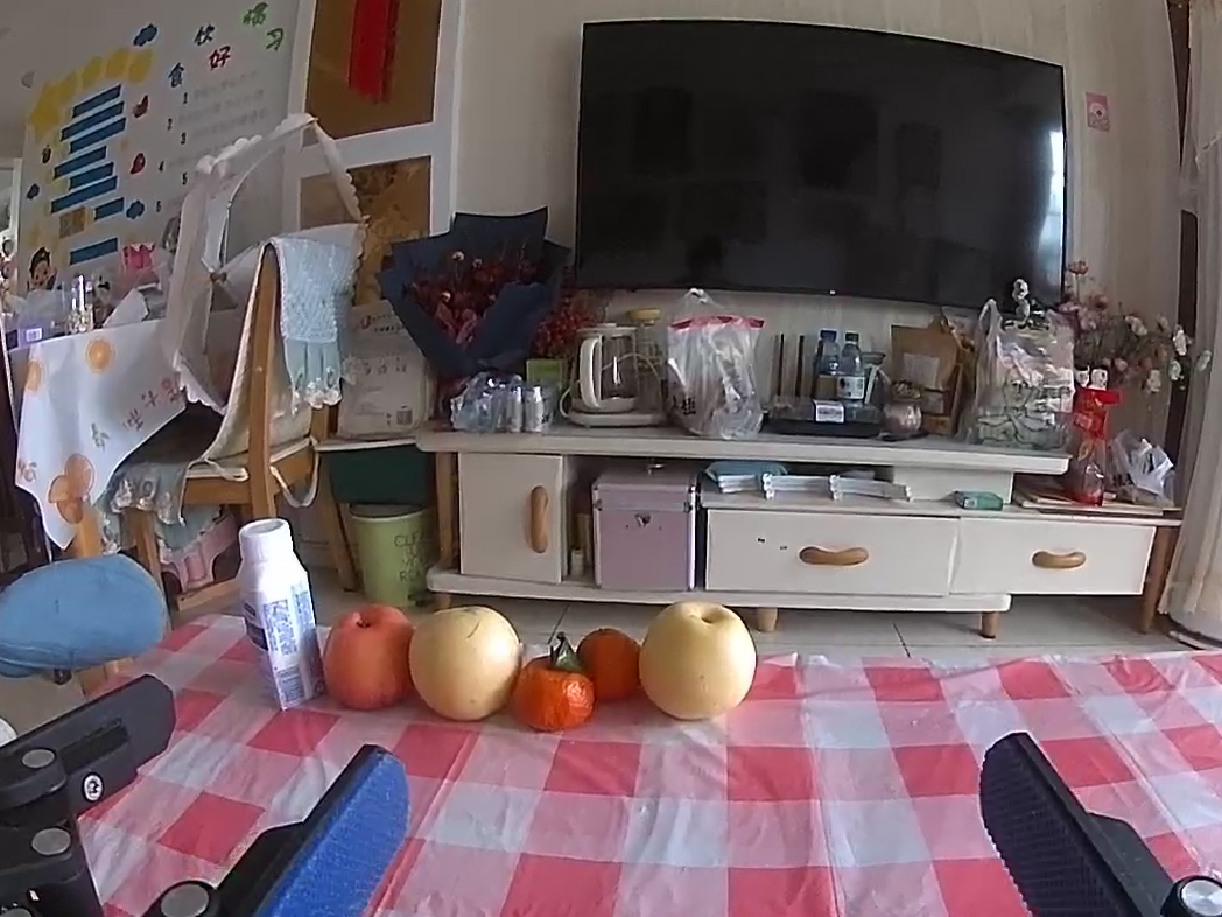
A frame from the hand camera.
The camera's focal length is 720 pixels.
Quick check: width of the apple at x=700, y=651 in cm? Just the number. Answer: 7.9
What's the distance from my viewpoint to the apple at x=700, y=651 in cm? Just the number. Answer: 46.2
